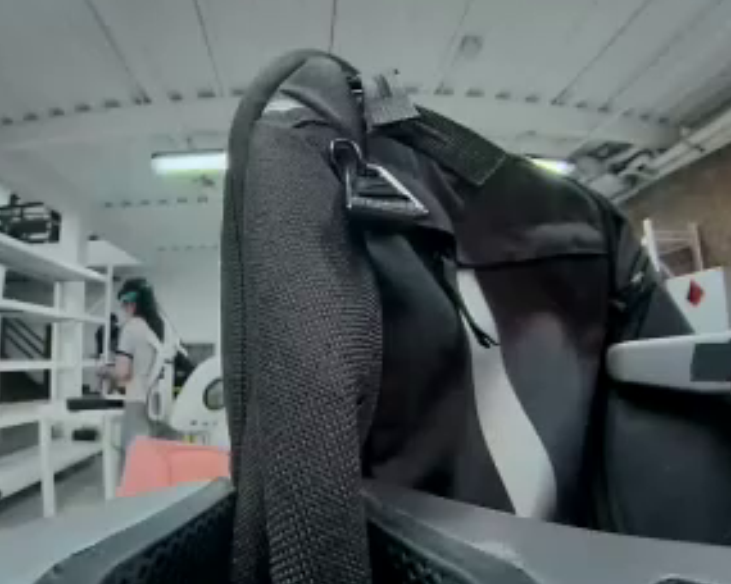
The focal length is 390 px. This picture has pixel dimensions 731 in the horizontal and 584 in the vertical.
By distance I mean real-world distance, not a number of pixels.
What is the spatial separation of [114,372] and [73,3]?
202.3cm

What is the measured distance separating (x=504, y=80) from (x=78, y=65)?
9.433 feet

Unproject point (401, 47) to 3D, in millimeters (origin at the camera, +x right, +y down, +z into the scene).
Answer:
(278, -1498, 2209)

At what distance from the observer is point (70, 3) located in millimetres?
1341

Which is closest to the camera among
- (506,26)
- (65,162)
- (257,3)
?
(257,3)

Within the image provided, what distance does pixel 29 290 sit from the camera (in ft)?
14.687

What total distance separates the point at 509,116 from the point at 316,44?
155.8cm

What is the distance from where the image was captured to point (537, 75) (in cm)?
256.3

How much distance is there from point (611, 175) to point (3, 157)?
559.1 cm

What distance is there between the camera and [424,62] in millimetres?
2373

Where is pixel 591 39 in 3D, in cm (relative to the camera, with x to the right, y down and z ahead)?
(151.6, -157.4, 217.8)

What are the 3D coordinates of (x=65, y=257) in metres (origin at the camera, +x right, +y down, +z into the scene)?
(-3.238, -0.398, 3.404)

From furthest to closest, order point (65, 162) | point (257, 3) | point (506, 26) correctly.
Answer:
point (65, 162), point (506, 26), point (257, 3)

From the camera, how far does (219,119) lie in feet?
8.024

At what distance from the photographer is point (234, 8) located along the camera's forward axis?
1.707 meters

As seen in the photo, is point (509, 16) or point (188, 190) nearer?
point (509, 16)

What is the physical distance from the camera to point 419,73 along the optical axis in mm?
2475

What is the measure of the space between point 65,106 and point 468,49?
2.830 m

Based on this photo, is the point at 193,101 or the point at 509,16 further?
the point at 193,101

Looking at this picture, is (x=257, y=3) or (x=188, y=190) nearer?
(x=257, y=3)

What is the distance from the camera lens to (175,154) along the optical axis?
2.519 m

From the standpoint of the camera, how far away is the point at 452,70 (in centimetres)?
247.7

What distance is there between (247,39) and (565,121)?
2.457 m
